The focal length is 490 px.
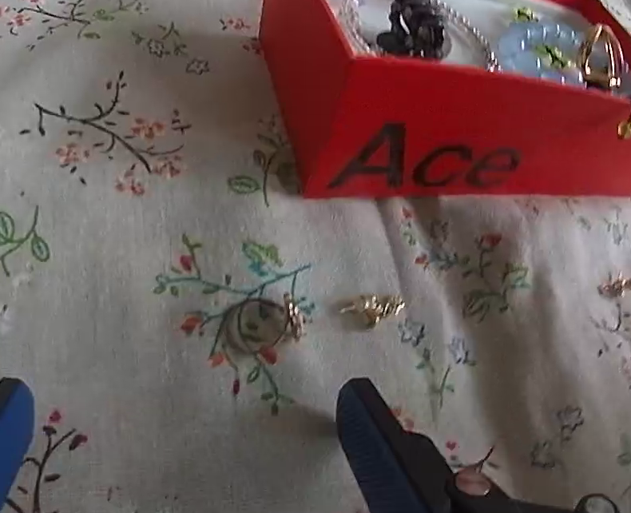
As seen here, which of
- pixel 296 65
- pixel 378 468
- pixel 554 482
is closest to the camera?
pixel 378 468

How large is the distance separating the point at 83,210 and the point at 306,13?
3.55 inches

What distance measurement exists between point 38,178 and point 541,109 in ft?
0.524

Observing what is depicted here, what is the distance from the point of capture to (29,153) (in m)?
0.133

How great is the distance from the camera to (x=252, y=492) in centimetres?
10.9

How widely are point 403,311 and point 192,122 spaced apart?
9.5 centimetres

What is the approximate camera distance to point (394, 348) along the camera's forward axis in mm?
143

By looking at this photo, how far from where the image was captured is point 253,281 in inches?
5.48

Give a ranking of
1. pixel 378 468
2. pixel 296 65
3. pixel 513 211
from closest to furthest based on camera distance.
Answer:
pixel 378 468
pixel 296 65
pixel 513 211

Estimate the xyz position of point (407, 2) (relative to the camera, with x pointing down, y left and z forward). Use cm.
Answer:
(-8.4, -3.6, 14.9)

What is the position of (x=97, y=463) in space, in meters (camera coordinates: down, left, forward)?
(0.051, 0.050, 0.102)

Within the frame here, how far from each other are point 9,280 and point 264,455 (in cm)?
8.4

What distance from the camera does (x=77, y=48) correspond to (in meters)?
0.163

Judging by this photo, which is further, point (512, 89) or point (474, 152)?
point (474, 152)

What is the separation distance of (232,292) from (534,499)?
113 millimetres

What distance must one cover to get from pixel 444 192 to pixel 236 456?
114mm

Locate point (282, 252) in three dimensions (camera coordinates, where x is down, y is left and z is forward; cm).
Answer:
(-0.1, 1.0, 14.7)

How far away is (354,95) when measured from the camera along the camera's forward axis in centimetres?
12.3

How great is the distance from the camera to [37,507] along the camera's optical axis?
9.1 cm

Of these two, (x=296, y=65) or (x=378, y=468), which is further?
(x=296, y=65)

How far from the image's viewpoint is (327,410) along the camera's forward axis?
0.126 meters

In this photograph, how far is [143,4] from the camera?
0.601 ft

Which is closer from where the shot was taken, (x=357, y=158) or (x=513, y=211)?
(x=357, y=158)
